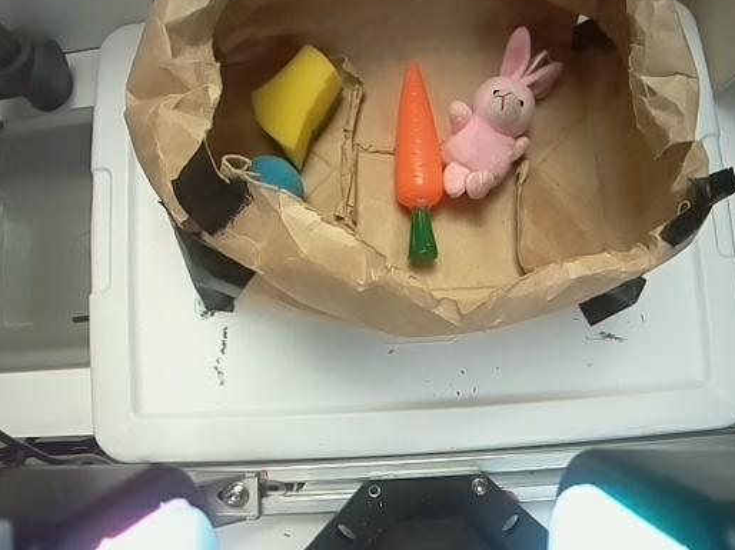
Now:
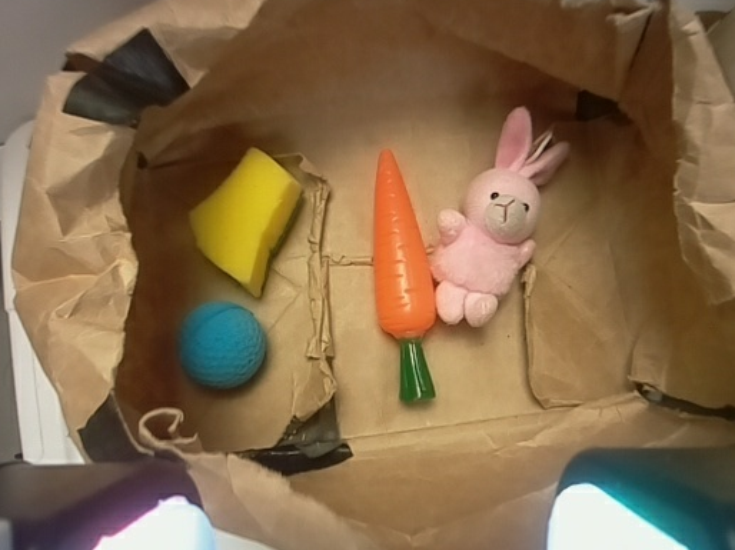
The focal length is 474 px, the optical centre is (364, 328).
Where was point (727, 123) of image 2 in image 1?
[665, 14]
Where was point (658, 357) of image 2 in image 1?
[627, 238]
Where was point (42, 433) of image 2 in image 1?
[110, 269]
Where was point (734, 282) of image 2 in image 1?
[671, 133]
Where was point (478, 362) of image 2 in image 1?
[476, 240]
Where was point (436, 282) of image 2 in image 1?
[445, 163]
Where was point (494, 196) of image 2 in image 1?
[495, 92]
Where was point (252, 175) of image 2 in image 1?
[305, 63]
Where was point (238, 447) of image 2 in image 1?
[271, 290]
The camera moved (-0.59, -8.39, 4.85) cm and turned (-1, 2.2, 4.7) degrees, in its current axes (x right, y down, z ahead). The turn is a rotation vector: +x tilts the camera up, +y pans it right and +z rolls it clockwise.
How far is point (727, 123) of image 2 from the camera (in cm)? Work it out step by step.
In image 1: (665, 14)
Lens distortion: too large to triangulate
Depth: about 14.3 cm
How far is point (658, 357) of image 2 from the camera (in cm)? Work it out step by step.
In image 1: (627, 238)
Lens distortion: too large to triangulate
Depth: about 22.7 cm
